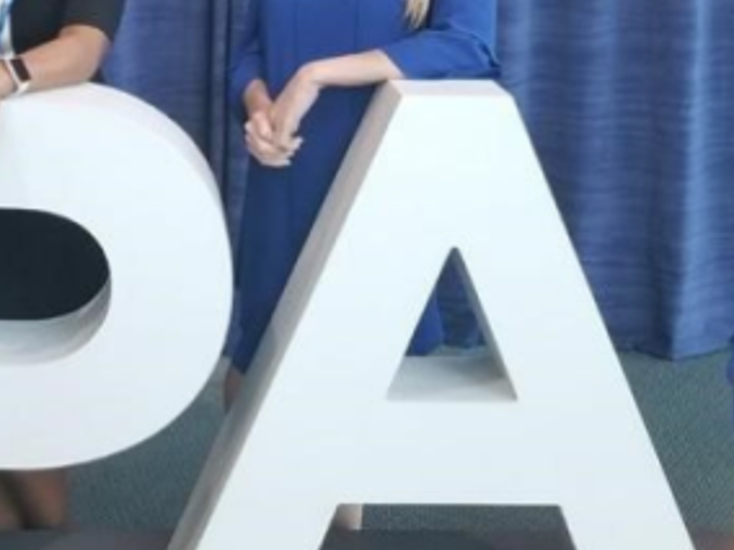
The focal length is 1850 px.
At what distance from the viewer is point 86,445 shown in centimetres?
179

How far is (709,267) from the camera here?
3.81 m

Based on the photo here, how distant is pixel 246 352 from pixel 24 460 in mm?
604

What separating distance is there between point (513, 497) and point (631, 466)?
120 mm

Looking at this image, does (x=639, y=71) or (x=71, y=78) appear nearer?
(x=71, y=78)

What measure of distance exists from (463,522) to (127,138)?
4.19ft

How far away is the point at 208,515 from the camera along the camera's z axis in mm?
1824

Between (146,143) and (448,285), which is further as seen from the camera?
(448,285)

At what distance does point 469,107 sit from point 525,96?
1.96m

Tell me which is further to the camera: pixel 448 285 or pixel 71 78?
pixel 448 285

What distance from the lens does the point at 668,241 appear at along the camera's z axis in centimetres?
372

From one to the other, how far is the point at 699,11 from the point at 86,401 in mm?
2139

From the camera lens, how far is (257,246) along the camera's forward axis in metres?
2.33

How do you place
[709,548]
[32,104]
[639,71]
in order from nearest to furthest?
[32,104] → [709,548] → [639,71]

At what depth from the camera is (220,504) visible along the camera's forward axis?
5.90ft

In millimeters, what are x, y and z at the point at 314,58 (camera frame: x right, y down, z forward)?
(-64, -262, 2228)

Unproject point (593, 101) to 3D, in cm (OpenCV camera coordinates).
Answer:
(44, -34, 367)

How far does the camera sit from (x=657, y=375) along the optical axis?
3.68 meters

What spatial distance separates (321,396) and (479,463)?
0.56 feet

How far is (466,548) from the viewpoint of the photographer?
2.04m

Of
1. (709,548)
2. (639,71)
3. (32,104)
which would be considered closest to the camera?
(32,104)

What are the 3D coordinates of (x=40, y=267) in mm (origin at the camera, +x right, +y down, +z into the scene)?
(-383, -8, 2147)

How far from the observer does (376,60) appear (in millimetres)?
2074
